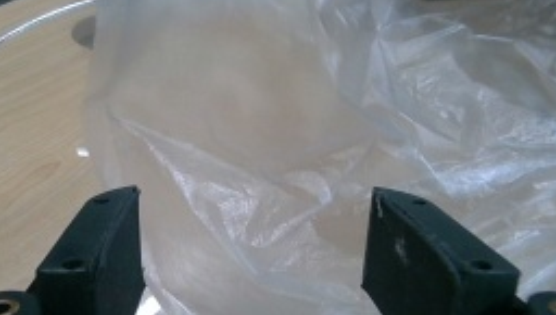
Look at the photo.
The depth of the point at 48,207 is 26.5 cm.
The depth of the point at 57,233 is 25.5 cm.
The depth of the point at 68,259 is 6.8 cm.
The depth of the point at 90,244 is 7.3 cm.
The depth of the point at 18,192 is 26.7 cm.
